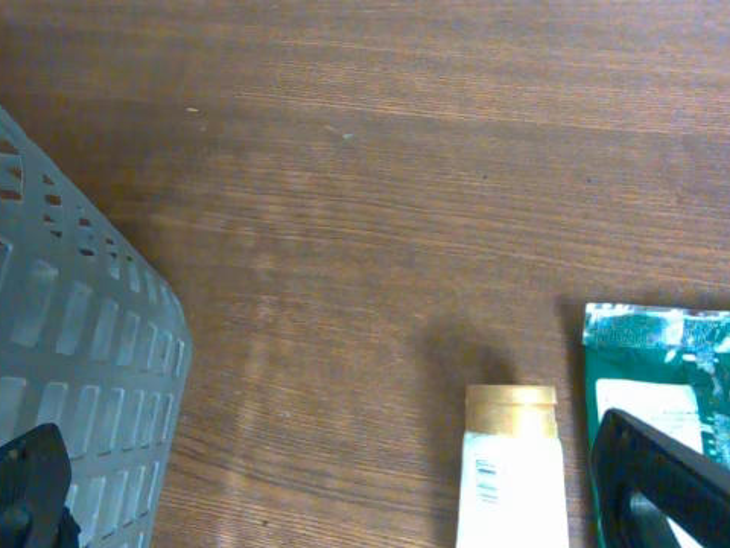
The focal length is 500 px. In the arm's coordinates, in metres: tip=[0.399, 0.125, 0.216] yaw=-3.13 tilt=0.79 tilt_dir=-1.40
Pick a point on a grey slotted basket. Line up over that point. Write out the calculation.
Grey slotted basket: at (8, 328)
Going straight down, the gripper lands at: (374, 442)
Error right in the image ≈ -0.099 m
Error up in the image ≈ 0.032 m
Image right, in the arm's axes = (cos(yaw), sin(yaw)) = (cos(-3.13), sin(-3.13)) = (-1.000, -0.012)
Image up, in the arm's axes = (-sin(yaw), cos(yaw)) = (0.012, -1.000)
Move = error right × image right + error up × image up = -0.099 × (-1.000, -0.012) + 0.032 × (0.012, -1.000) = (0.099, -0.031) m
New position = tip + move = (0.399, 0.125) + (0.099, -0.031) = (0.498, 0.094) m
Length of the move = √(0.099² + (-0.031)²) = 0.104 m
Lined up to begin with (within 0.02 m)? 0.104 ≥ 0.02, so no
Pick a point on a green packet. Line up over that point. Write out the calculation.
Green packet: at (698, 370)
Going straight down, the gripper lands at: (374, 442)
Error right in the image ≈ 0.185 m
Error up in the image ≈ 0.040 m
Image right, in the arm's axes = (cos(yaw), sin(yaw)) = (cos(-3.13), sin(-3.13)) = (-1.000, -0.012)
Image up, in the arm's axes = (-sin(yaw), cos(yaw)) = (0.012, -1.000)
Move = error right × image right + error up × image up = 0.185 × (-1.000, -0.012) + 0.040 × (0.012, -1.000) = (-0.185, -0.042) m
New position = tip + move = (0.399, 0.125) + (-0.185, -0.042) = (0.214, 0.083) m
Length of the move = √((-0.185)² + (-0.042)²) = 0.190 m
Lined up to begin with (within 0.02 m)? 0.190 ≥ 0.02, so no
